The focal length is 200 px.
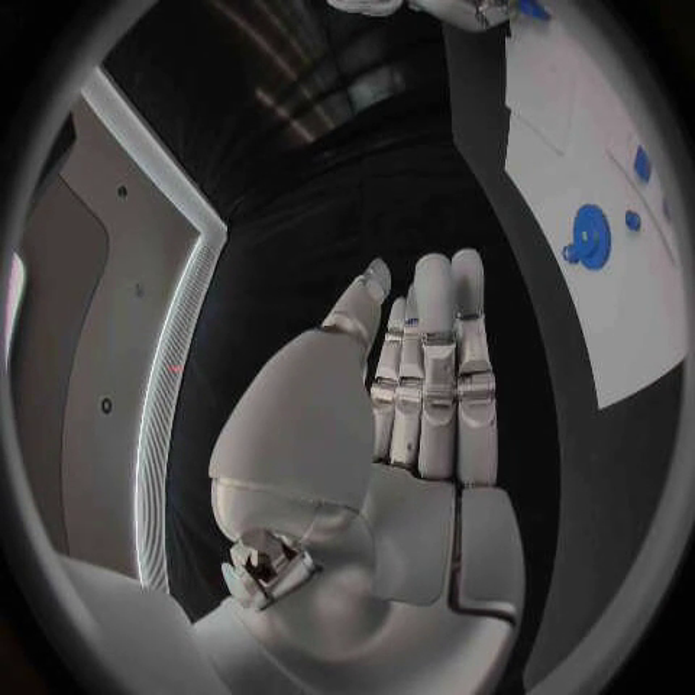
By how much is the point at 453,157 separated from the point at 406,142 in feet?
1.015

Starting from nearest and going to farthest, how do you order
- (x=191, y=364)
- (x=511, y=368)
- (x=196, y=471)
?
(x=511, y=368) → (x=196, y=471) → (x=191, y=364)

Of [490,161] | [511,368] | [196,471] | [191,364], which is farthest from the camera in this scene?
[191,364]

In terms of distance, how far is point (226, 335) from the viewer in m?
0.982

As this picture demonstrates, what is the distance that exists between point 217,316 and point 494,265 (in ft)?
4.716

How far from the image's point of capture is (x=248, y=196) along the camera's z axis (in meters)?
1.258

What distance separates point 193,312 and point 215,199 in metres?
0.784

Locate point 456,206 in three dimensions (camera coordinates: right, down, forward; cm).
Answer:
(42.9, -46.2, 65.3)

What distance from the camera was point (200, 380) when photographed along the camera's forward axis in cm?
99.4

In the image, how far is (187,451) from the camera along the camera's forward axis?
2.954 feet

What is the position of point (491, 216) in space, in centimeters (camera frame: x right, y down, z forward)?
(54.5, -40.9, 58.3)

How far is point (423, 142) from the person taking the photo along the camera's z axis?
2.776 ft

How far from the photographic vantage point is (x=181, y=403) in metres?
1.038

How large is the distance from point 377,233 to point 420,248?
19.6cm

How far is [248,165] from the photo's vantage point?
1073mm

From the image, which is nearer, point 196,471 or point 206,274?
point 196,471

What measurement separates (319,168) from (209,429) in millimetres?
1409

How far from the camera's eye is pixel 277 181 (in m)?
1.187

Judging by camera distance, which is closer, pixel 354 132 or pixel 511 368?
pixel 511 368

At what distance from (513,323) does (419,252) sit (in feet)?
1.233

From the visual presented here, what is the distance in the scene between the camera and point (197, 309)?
3.966 ft

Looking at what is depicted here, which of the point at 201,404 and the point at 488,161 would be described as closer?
the point at 488,161

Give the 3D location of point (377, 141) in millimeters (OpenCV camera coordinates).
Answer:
(157, -1002, 934)
